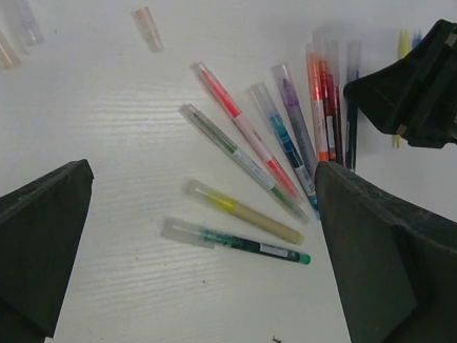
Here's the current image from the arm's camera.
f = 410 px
The Euclidean distance from the gripper fingertips to the cap at (179, 230) is 0.170 metres.
The side-to-side move that centers the gripper on the yellow pen at (223, 202) is 0.010 metres right.
